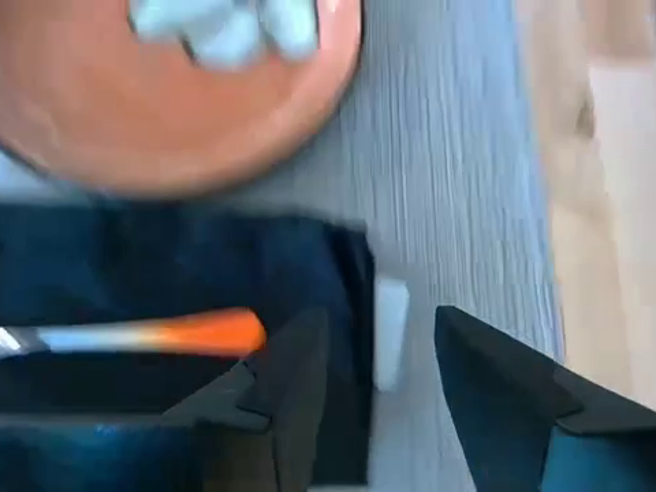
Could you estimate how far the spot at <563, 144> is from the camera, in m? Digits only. 0.254
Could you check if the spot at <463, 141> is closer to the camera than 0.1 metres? no
